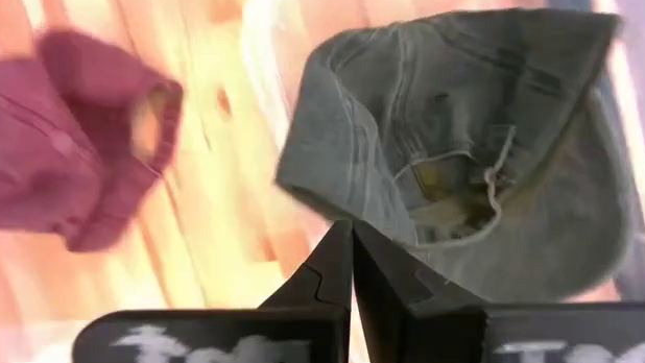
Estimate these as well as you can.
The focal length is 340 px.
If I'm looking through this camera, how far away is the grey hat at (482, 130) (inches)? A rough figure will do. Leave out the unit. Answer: 10
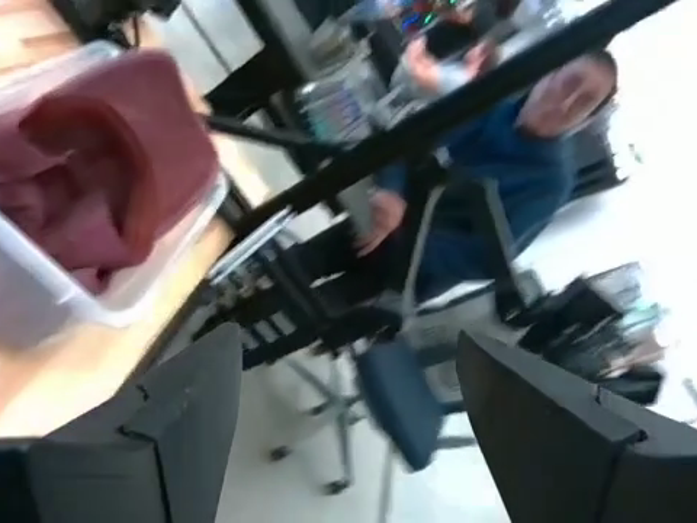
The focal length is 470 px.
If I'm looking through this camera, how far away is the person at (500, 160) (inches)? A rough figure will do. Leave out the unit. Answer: 48
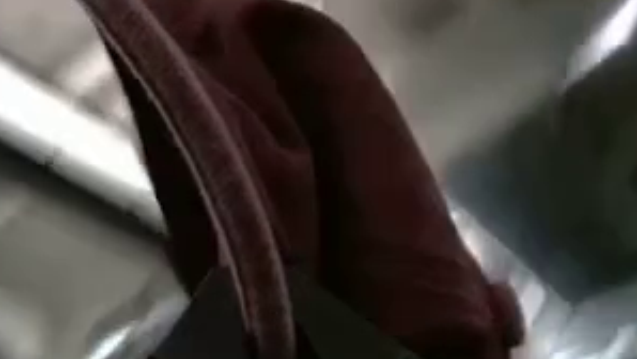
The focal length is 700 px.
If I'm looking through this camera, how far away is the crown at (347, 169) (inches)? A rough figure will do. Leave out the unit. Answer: 6
